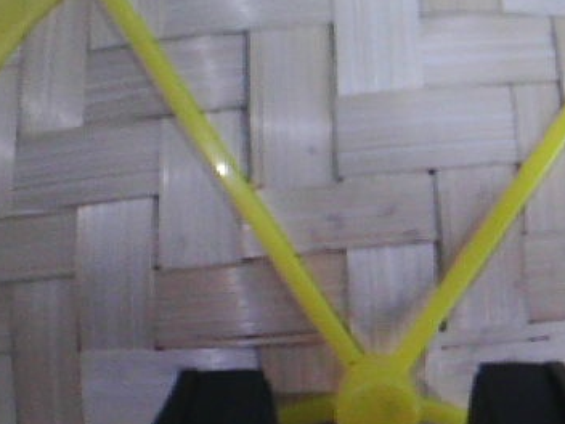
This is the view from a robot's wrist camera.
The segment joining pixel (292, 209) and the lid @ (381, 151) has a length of 19 mm.
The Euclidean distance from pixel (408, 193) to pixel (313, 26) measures 36 mm.
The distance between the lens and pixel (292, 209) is 144 mm.
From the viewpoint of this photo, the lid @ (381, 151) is 144 mm away.
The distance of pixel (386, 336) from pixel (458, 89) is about 47 mm.
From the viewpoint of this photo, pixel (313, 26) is 149 mm away.
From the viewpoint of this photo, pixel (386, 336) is 139 mm away.
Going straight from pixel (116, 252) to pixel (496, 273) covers 71 mm.
